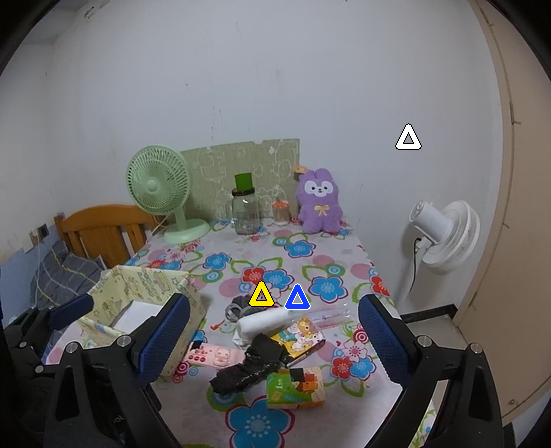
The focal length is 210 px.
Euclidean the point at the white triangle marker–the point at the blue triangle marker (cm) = 70
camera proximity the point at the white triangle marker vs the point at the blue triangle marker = point at the blue triangle marker
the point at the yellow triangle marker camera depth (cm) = 41
